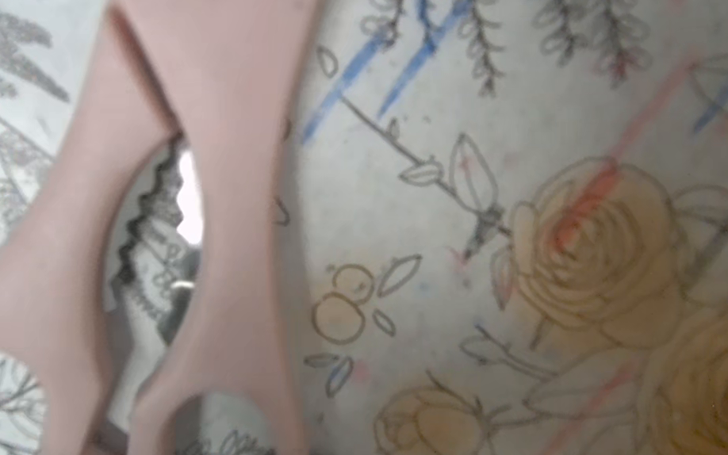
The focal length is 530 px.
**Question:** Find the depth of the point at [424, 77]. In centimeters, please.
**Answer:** 7.9 cm

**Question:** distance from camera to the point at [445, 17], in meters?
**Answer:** 0.076 m

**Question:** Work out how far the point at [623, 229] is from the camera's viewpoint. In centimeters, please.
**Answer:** 9.1 cm

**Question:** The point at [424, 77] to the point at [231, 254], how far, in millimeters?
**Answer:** 37 mm

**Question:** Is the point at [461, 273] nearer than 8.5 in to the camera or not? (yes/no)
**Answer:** yes

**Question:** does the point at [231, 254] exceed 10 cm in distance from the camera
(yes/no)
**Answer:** no

